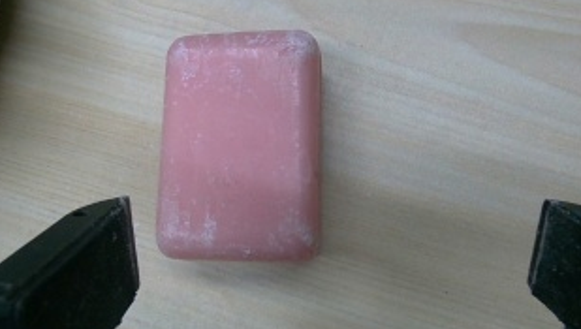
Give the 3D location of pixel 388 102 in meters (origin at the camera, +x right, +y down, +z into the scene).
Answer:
(0.037, -0.023, 0.156)

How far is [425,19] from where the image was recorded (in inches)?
6.25

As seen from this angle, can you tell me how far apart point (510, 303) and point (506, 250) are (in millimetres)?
18

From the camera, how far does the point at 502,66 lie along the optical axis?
0.151 m

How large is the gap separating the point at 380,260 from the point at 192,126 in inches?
3.17

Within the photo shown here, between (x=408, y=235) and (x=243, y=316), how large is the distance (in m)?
0.068

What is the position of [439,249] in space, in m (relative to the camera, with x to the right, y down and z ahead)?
(0.053, 0.030, 0.143)

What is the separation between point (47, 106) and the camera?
0.587 feet

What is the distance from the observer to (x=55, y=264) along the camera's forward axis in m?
0.065

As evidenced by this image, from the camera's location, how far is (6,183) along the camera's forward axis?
176 millimetres

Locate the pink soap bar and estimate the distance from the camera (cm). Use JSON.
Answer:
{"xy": [239, 143], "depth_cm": 13.1}

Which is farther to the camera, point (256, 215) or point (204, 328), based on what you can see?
point (204, 328)

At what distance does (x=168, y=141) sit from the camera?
135mm

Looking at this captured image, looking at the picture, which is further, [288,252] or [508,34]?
[508,34]

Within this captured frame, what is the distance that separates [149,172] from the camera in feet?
0.544

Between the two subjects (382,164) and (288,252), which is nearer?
(288,252)

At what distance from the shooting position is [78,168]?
0.562 feet

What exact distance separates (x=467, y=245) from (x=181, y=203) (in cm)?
9.9
